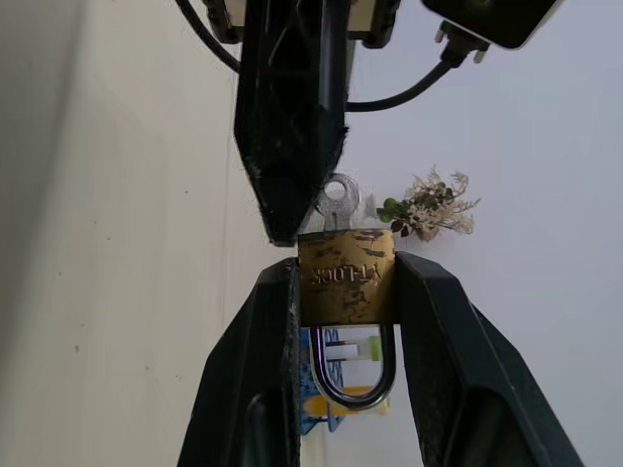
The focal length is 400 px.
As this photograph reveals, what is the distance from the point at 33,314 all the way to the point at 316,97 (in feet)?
0.542

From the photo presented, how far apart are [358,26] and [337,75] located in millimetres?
45

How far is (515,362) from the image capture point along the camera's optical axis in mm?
65

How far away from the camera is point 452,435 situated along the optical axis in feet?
0.212

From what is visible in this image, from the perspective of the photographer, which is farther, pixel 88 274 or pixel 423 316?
pixel 88 274

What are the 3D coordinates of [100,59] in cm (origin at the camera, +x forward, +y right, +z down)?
(23.5, -12.7, -10.5)

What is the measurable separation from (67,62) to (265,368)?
0.730 ft

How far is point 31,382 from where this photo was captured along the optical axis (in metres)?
0.166

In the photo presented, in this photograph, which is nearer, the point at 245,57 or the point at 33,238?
the point at 245,57

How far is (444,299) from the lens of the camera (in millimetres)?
75

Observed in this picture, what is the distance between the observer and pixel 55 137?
0.642ft

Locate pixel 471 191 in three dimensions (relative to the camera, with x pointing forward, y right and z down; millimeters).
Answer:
(696, 277, -74)

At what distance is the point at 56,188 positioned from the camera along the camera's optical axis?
19.3 cm

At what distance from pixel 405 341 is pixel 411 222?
0.581m

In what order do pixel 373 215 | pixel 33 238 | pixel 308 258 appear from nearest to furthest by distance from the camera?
pixel 308 258, pixel 33 238, pixel 373 215

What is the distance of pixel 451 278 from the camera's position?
0.081 m

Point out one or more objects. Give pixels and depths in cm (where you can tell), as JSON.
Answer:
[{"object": "brass padlock", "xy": [345, 277], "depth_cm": 9.5}, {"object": "key", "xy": [337, 197]}, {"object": "silver shackle", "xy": [352, 377]}]

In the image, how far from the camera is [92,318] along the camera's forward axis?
0.669 ft
